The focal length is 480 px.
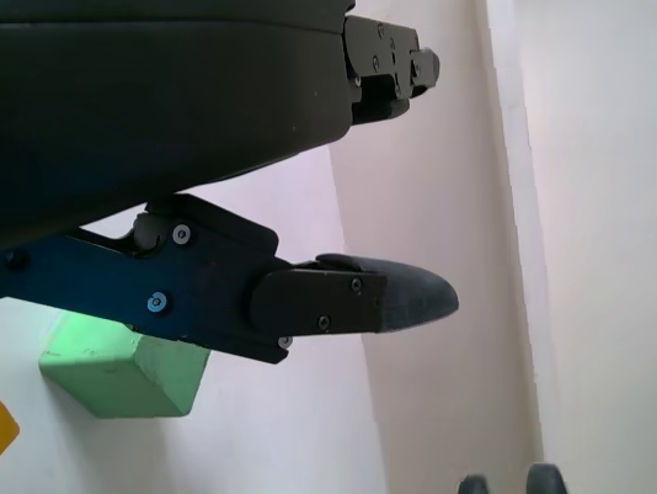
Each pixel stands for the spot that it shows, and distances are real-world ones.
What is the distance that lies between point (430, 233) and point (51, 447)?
44.8cm

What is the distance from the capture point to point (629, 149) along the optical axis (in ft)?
1.919

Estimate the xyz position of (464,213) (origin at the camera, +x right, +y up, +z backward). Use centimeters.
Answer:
(15.3, 3.8, -55.1)

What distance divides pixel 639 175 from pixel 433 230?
0.263m

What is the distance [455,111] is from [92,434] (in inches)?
18.60

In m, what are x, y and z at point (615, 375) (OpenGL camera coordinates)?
(0.371, -0.165, -0.635)

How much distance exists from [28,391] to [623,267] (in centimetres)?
64.6

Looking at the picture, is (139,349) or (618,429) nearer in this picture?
(139,349)

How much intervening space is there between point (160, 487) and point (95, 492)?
0.049 meters

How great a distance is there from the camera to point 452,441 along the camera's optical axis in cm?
58.6

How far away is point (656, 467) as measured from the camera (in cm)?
64.7

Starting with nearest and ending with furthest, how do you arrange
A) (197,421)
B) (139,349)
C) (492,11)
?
1. (139,349)
2. (197,421)
3. (492,11)

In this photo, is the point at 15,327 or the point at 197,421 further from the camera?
the point at 197,421

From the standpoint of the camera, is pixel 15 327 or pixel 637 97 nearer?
pixel 15 327

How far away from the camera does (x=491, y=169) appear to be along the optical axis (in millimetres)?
538

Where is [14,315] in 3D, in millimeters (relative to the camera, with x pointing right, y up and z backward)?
(-120, -26, -178)

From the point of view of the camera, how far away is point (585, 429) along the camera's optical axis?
655mm

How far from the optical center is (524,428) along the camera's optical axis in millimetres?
570

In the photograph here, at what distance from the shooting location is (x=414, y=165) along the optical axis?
554 millimetres

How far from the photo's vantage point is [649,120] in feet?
1.890

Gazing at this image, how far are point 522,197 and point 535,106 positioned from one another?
159 mm

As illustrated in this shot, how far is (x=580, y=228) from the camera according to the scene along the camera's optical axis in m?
0.610

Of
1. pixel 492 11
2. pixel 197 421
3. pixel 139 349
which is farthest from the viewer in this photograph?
pixel 492 11
